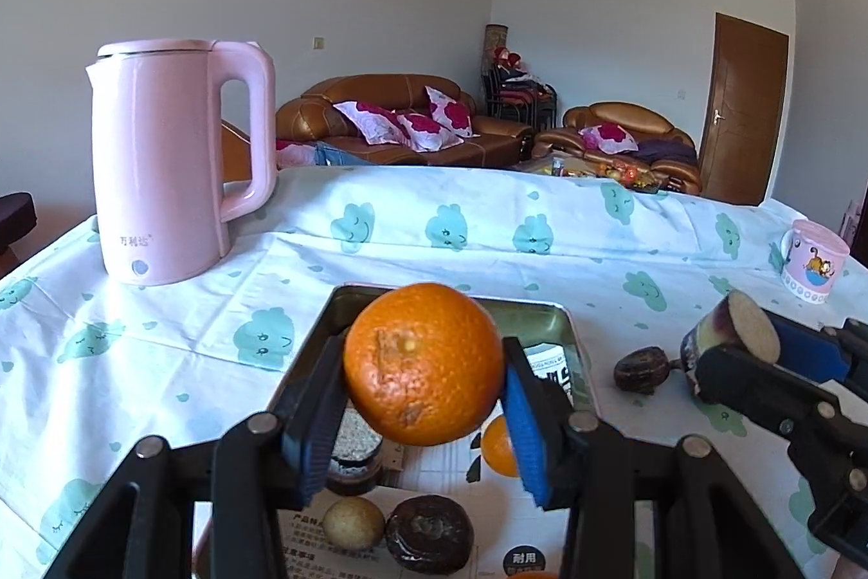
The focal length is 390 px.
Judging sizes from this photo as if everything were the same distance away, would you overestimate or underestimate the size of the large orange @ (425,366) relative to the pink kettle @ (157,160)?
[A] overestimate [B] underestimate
[A] overestimate
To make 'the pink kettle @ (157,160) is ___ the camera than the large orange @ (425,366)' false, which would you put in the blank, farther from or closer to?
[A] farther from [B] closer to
[B] closer to
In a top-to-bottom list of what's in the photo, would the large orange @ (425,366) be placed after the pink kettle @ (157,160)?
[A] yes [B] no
[A] yes
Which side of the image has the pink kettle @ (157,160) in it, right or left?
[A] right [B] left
[B] left
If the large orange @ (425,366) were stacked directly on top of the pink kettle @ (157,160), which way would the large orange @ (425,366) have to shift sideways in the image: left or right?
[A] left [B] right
[A] left
